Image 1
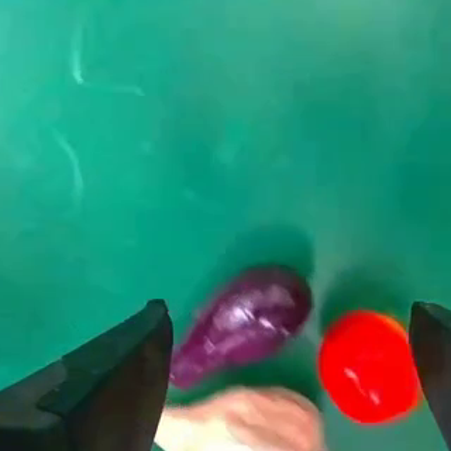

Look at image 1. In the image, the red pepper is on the right.
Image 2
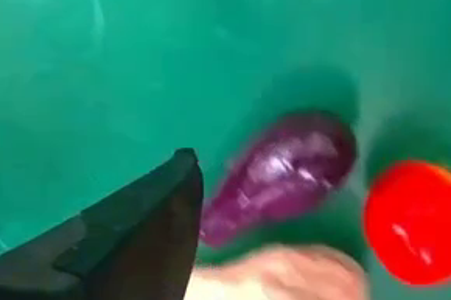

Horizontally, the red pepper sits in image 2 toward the right.
